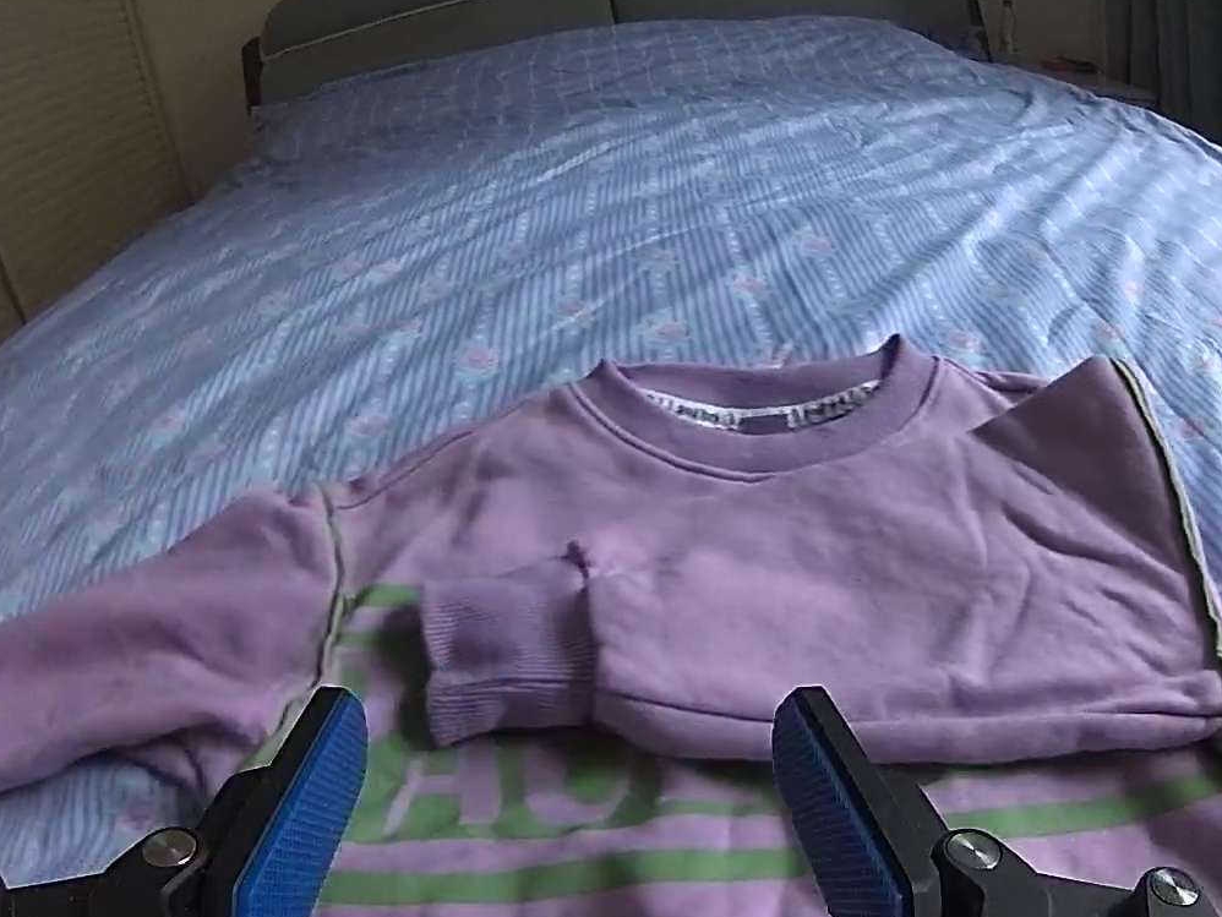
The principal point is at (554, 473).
Operator: Estimate the camera-relative 3D coordinates of the ribbed cuff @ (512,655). Units: inches. Axes: x forward, y right, z down.
Robot: (9.0, -0.7, 2.0)
